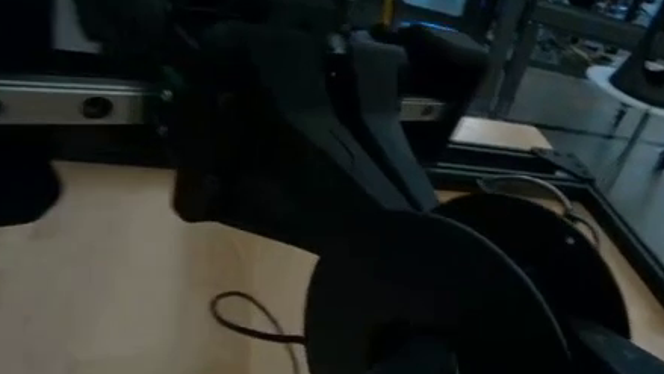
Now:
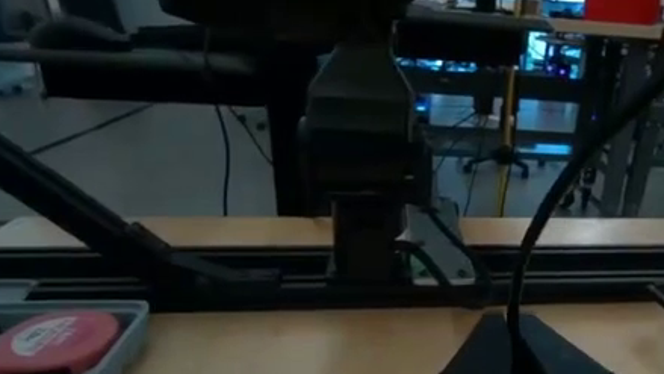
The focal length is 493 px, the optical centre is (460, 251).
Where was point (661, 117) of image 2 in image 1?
[542, 18]
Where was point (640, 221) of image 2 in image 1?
[489, 123]
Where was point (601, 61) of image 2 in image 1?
out of view
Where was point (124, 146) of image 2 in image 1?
out of view
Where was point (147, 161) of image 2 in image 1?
out of view
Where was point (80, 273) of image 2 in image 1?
out of view
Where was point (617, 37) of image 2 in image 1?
out of view
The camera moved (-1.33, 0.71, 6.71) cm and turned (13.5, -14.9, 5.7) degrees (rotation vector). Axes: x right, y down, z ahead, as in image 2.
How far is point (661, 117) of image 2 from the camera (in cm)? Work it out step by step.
Match in image 1: (542, 18)
Lens distortion: small
Without the rotation = (542, 18) rotated by (-13.5, 14.9, -5.7) degrees = (652, 124)
Shift in x = 652 - 661 = -9 px, too small to triangulate
Estimated depth ≈ 226.5 cm
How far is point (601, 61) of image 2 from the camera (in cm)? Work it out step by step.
Match in image 1: out of view, so can't triangulate
Estimated depth ≈ 256.6 cm
